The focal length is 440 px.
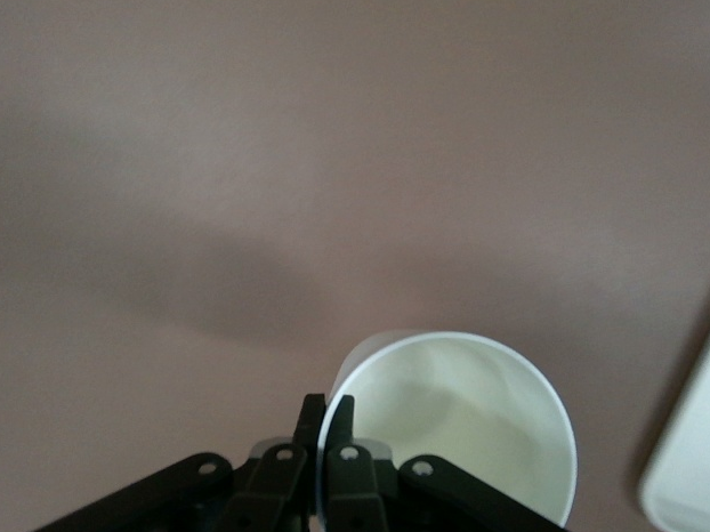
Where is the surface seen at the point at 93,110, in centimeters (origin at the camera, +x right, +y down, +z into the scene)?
(-18.4, -10.9, 30.9)

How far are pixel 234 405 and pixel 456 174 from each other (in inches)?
9.28

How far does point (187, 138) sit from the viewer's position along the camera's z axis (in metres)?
0.31

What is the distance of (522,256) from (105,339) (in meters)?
0.31

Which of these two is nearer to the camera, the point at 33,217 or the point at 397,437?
the point at 397,437

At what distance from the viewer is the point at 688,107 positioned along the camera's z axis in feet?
1.01

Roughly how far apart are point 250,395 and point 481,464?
0.19 metres

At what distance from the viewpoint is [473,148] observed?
12.24 inches

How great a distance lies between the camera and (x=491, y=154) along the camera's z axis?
31.1cm

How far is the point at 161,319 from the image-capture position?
325mm

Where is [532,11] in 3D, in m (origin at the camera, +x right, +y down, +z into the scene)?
(0.121, -0.174, 0.301)

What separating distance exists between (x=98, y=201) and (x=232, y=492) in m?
0.28

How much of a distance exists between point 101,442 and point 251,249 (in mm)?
191

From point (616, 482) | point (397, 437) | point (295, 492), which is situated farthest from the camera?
point (616, 482)

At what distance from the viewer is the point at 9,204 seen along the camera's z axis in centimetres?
31.6

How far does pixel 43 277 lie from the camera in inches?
12.68

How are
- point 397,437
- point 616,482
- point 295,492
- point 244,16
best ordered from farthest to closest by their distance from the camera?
point 616,482 → point 244,16 → point 397,437 → point 295,492

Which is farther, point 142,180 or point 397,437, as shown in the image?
point 142,180

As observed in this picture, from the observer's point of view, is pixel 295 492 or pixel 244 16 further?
pixel 244 16

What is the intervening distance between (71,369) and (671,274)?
1.476ft

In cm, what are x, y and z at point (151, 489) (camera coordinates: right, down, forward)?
(-4.8, 5.3, 10.4)

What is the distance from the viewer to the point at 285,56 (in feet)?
1.00

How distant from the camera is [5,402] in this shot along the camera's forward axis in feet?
1.09
